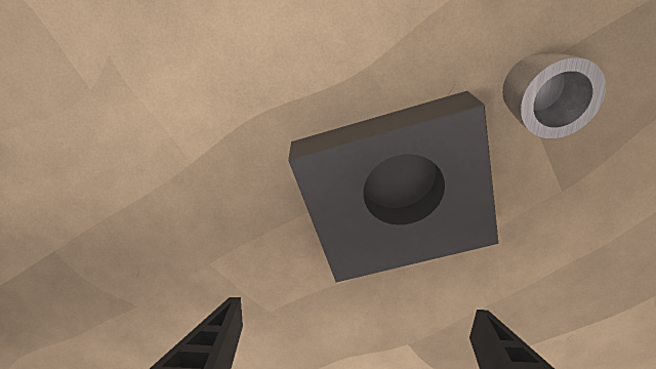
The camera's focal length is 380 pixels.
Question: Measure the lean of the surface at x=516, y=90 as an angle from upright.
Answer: 4 deg

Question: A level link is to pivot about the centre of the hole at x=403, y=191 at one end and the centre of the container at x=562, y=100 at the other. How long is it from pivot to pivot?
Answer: 6.7 centimeters

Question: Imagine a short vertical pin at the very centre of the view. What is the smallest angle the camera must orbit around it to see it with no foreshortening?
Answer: 61 deg

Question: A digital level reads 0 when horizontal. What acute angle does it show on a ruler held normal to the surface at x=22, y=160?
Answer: 90 deg

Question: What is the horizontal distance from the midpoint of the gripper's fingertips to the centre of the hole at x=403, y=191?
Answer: 3.2 centimeters

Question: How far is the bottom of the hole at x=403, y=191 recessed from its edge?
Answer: 1.4 centimeters

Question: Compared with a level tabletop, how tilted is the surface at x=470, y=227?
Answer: 0 deg

